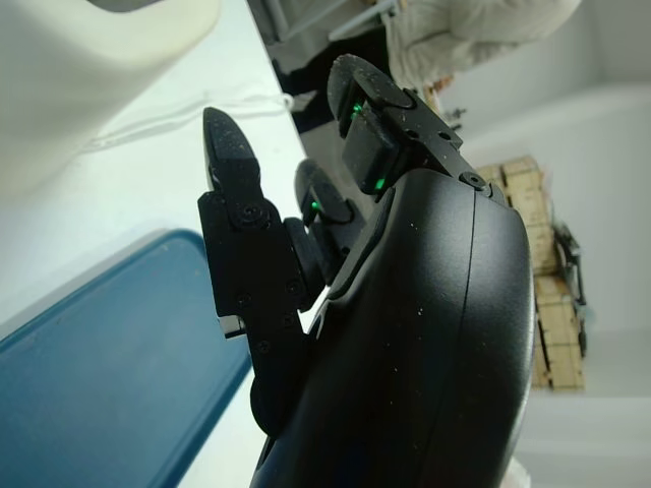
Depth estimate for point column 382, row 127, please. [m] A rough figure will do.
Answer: 0.10 meters.
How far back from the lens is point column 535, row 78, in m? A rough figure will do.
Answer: 2.38 meters.
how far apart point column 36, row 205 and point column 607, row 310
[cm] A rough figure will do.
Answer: 325 centimeters.
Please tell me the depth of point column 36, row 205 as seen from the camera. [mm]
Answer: 197 millimeters.
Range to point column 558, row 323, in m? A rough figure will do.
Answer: 2.10 meters.
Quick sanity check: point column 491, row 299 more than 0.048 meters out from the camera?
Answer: Yes.
